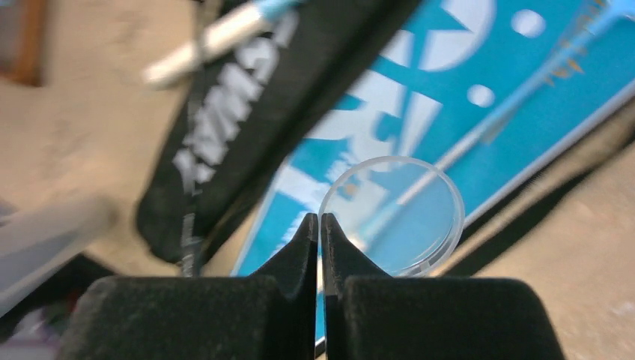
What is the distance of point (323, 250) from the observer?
0.103 metres

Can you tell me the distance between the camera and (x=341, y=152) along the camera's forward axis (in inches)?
12.15

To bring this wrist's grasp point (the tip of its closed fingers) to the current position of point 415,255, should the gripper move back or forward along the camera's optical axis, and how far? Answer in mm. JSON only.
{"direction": "forward", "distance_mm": 139}

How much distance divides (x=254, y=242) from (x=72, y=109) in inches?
13.31

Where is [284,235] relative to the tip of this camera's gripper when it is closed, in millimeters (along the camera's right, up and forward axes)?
(-39, -36, 189)

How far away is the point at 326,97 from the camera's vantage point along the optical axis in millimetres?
306

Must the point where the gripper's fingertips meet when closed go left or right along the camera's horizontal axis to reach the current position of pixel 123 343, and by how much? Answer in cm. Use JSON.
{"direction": "left", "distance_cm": 1.7}

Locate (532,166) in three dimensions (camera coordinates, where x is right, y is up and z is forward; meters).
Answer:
(0.167, 0.015, 0.258)

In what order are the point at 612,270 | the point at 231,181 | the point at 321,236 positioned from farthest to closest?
the point at 231,181
the point at 612,270
the point at 321,236

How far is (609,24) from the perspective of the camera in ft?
0.755

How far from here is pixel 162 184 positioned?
0.393 metres

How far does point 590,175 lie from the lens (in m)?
0.253

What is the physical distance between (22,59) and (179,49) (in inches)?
11.09

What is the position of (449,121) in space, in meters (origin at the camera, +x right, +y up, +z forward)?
(0.106, 0.054, 0.273)

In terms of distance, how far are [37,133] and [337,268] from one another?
1.953ft

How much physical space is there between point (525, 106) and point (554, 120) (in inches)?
0.92

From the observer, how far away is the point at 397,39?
11.11 inches

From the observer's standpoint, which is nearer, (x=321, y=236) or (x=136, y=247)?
(x=321, y=236)

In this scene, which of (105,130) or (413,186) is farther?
(105,130)

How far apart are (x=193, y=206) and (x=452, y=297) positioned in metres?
0.374

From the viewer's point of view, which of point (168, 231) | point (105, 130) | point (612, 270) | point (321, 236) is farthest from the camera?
point (105, 130)

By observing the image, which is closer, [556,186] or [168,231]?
[556,186]

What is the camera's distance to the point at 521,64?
9.90 inches

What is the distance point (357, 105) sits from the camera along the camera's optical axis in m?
0.300

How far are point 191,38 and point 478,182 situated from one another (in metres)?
0.339

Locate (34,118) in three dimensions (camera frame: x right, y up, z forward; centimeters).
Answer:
(-43.2, 10.0, 47.9)

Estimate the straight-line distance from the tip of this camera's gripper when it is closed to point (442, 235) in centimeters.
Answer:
17.1
